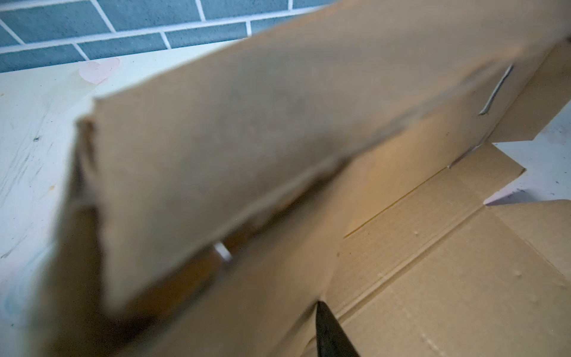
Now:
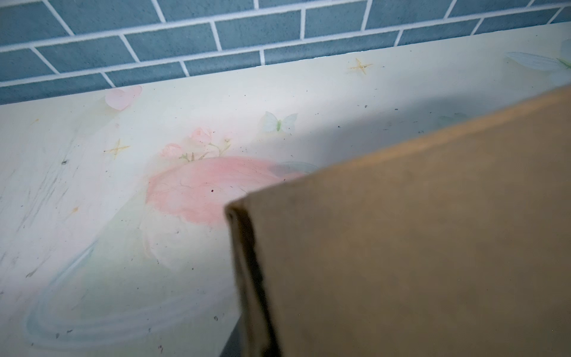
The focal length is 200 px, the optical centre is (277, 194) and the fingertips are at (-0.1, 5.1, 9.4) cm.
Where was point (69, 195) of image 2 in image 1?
[43, 173]
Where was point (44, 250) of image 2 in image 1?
[19, 230]
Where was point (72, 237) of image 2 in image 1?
[49, 216]
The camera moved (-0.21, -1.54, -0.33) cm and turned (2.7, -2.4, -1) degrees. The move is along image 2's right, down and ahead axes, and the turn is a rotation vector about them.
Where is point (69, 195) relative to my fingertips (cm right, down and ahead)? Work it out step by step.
Match in image 1: (43, 173)
Lens distortion: small, but non-square pixels can throw off triangulation
Depth by eye ≈ 21.9 cm
Right of the camera ≈ -22.8 cm
Down from the camera ≈ -0.1 cm
Offset = (right, down, depth) - fingertips = (-22.8, -0.1, 21.9) - (-0.1, 5.1, 9.4) = (-22.7, -5.2, 12.5) cm
If I closed now, would that point be between the fingertips? no
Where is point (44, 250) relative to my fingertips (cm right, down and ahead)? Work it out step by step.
Match in image 1: (19, 230)
Lens distortion: small, but non-square pixels can throw off triangulation
Depth by eye ≈ 19.1 cm
Right of the camera ≈ -22.4 cm
Down from the camera ≈ 4.8 cm
Offset = (right, down, depth) - fingertips = (-22.4, 4.8, 19.1) - (-0.1, 5.1, 9.4) = (-22.3, -0.3, 9.7) cm
If I closed now, would that point be between the fingertips? no
